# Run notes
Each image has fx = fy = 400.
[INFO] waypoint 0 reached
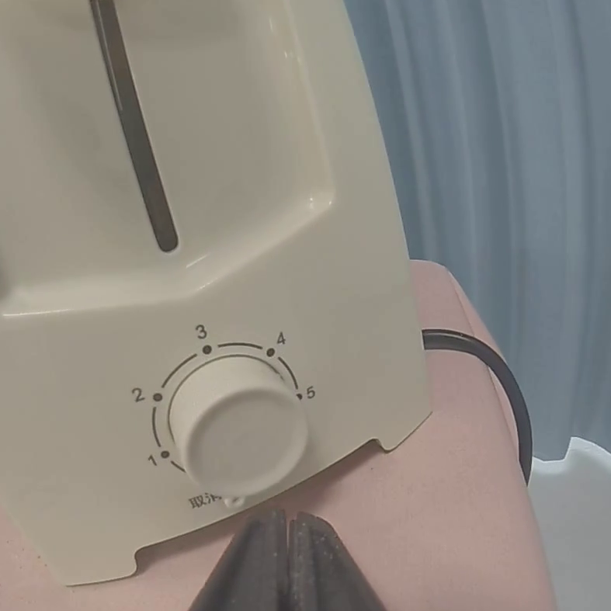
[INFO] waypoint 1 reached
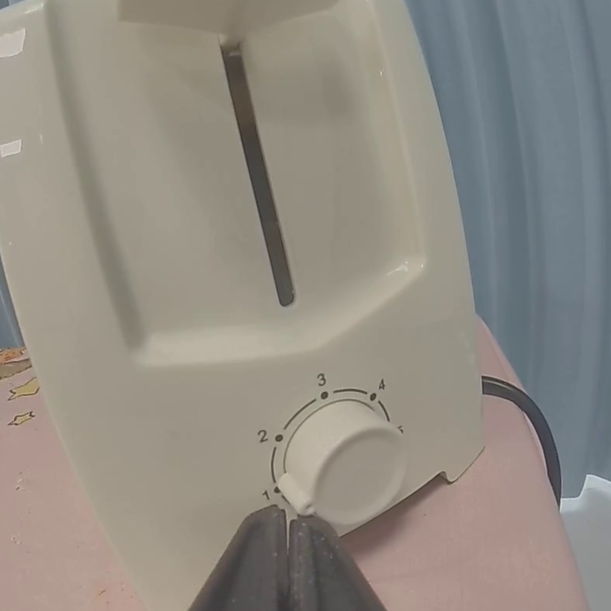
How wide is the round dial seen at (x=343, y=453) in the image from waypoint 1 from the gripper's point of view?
3.0 centimeters
